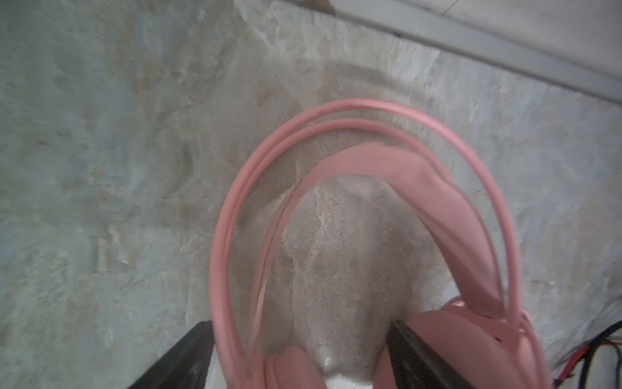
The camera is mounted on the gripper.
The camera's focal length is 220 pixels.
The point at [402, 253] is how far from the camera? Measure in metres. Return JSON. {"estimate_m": 0.170}
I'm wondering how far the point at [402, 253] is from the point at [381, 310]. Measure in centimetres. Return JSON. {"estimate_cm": 4.5}
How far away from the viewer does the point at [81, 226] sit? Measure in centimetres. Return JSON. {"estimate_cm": 12.0}
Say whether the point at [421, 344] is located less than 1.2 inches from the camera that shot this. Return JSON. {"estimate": false}
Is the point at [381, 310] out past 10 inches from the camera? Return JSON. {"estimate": false}
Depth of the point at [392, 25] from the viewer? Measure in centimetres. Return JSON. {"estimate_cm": 15.6}
